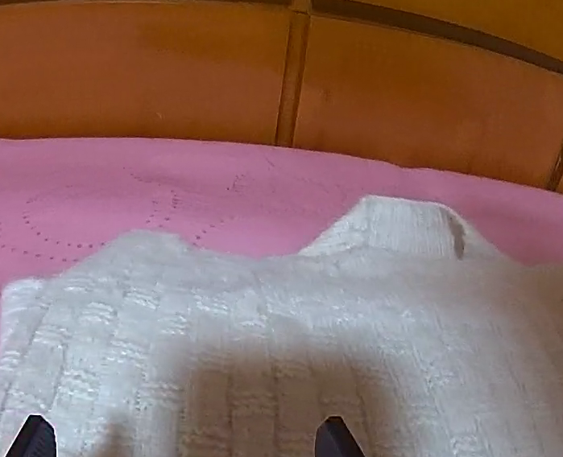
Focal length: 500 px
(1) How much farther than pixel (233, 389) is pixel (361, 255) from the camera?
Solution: 12.2 centimetres
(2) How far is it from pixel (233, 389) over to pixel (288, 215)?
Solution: 22.7 centimetres
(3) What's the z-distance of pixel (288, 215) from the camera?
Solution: 39.5 centimetres
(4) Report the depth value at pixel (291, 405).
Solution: 17.8 centimetres
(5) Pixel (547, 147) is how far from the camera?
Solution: 57.5 centimetres
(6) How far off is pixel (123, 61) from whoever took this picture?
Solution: 46.3 centimetres
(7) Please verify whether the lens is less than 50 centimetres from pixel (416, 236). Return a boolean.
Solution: true
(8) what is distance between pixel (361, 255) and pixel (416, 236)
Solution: 4.8 centimetres
